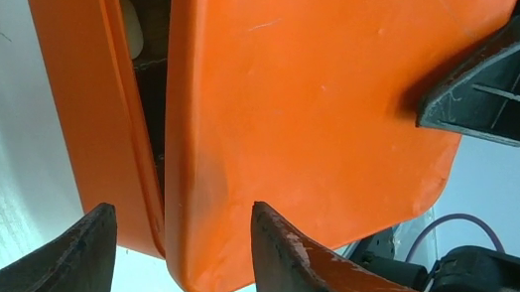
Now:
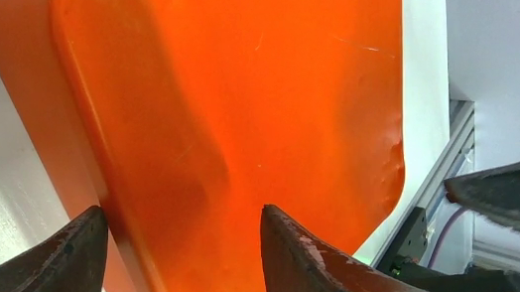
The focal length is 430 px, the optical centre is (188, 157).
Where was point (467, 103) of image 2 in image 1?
hidden
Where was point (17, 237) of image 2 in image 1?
[44, 77]
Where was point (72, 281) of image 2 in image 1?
on the gripper
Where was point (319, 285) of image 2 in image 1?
on the gripper
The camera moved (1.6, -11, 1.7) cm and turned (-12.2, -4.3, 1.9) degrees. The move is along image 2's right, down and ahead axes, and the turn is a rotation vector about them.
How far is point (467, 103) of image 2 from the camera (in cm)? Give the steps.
Match in image 1: hidden, so can't triangulate
Estimated depth ≈ 59.5 cm
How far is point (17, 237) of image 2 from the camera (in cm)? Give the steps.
Match in image 1: (44, 77)
Lens distortion: small
Corrected for the turn = (44, 77) rotated by (12.2, 4.3, -1.9) degrees = (67, -15)
Disparity in y = -15 - 237 = -252 px
Pixels from centre = -15 - 157 = -172 px
Depth = (focal length * move down - pixels from centre * move ahead) / disparity = (430 * (-11) - (-172) * 1.7) / (-252) = (-4730 - (-292.4)) / (-252) = -4437.6 / (-252) = 17.6 cm
